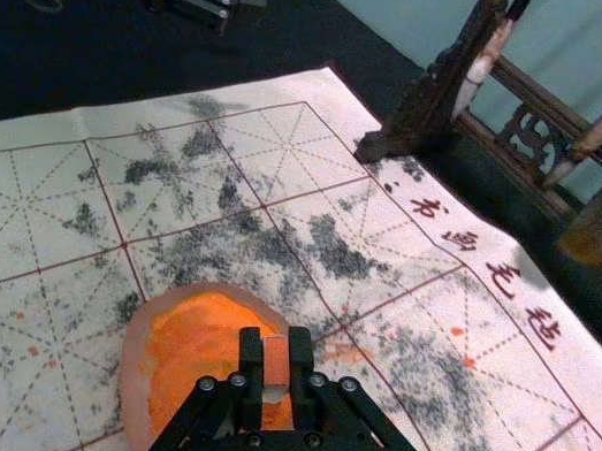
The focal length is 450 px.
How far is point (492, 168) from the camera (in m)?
0.382
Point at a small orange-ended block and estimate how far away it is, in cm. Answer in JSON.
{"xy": [274, 344], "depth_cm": 16.0}
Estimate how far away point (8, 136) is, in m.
0.319
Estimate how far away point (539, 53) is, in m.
0.383
